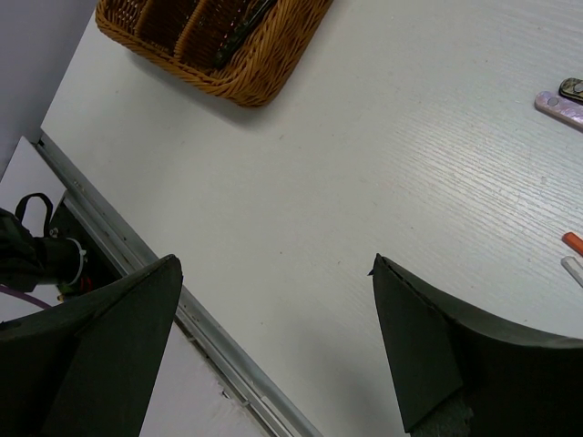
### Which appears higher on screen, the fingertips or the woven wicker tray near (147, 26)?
The woven wicker tray near (147, 26) is higher in the camera image.

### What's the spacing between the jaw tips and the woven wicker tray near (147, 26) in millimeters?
402 mm away.

